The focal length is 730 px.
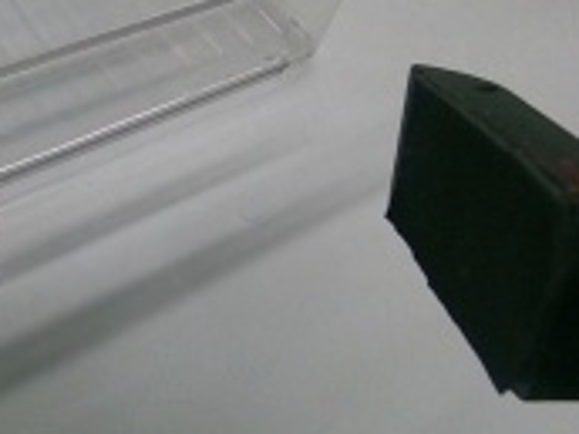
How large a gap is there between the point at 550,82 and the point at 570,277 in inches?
6.46

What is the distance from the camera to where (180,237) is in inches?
6.42

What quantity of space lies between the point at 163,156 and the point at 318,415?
2.66 inches

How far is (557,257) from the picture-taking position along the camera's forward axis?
0.273ft

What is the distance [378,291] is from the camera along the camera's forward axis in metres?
0.17

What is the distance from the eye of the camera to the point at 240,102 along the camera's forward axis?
19.0 cm

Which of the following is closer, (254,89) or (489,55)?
(254,89)

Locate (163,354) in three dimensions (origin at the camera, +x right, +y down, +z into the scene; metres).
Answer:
(-0.026, 0.028, 0.148)

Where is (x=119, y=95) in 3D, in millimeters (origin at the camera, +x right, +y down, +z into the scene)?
(-42, -30, 176)

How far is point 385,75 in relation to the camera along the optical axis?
0.699 feet

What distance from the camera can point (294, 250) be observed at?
0.17 metres

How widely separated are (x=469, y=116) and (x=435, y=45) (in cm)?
13.9

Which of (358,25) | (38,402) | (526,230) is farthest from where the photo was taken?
(358,25)

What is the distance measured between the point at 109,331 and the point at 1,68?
71 mm

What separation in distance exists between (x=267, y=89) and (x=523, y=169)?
0.384ft

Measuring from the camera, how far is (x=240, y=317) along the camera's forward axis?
15.8cm

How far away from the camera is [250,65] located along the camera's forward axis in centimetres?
19.7

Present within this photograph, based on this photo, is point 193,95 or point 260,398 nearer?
point 260,398

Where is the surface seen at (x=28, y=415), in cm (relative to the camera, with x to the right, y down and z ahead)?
(-4.8, 3.7, 13.2)

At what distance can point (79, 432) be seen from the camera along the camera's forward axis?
13.4 centimetres

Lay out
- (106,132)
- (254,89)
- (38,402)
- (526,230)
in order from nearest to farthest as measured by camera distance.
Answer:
(526,230)
(38,402)
(106,132)
(254,89)

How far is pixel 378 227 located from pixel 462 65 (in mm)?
70

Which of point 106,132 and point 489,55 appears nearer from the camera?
point 106,132
